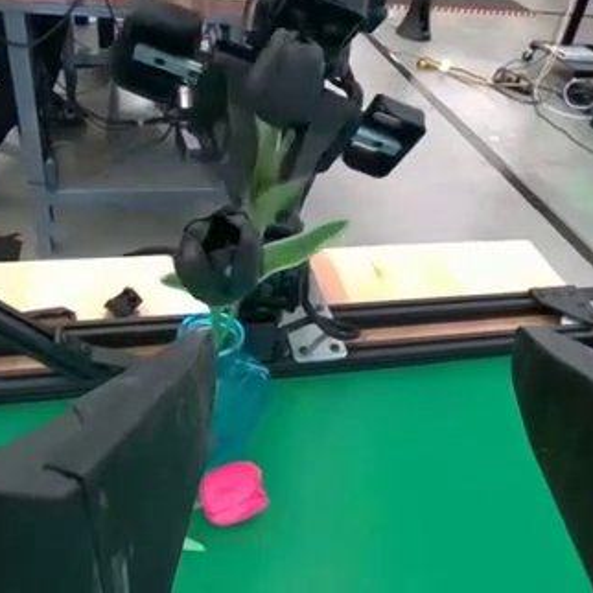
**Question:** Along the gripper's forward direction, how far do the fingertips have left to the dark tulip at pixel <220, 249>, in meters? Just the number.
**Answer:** 0.233

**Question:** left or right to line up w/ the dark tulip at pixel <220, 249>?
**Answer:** left

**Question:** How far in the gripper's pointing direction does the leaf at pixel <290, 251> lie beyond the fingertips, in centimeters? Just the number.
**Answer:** 30.9

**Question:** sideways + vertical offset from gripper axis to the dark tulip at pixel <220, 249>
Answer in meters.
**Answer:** left: 0.056, then down: 0.063

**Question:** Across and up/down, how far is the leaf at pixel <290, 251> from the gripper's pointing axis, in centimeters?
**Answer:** left: 1.7, then down: 9.2

